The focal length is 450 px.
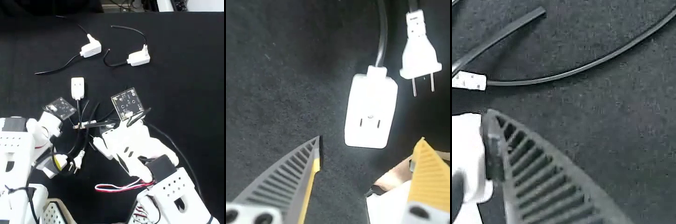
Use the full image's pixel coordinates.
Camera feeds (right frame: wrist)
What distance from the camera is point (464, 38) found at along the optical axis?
0.227 meters

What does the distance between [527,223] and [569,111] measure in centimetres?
13.0

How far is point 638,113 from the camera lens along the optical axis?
0.222 m

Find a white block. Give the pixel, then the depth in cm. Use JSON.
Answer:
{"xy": [465, 165], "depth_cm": 12.1}

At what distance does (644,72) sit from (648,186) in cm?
5.4

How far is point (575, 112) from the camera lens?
220 mm

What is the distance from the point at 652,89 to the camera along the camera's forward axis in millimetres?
226

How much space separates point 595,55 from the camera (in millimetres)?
229

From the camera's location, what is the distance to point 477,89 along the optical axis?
0.720 feet

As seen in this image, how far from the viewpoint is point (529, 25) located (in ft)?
0.759

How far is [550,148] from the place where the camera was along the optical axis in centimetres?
11.5

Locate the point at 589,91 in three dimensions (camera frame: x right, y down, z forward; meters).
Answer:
(0.012, -0.010, 0.224)

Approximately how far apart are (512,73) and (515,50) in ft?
0.041

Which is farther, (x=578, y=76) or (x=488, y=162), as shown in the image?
(x=578, y=76)

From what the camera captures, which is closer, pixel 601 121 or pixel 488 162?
pixel 488 162

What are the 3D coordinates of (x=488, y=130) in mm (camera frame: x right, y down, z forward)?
(-21, 5, 125)

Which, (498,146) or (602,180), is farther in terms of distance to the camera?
(602,180)

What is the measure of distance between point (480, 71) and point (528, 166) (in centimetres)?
12.1
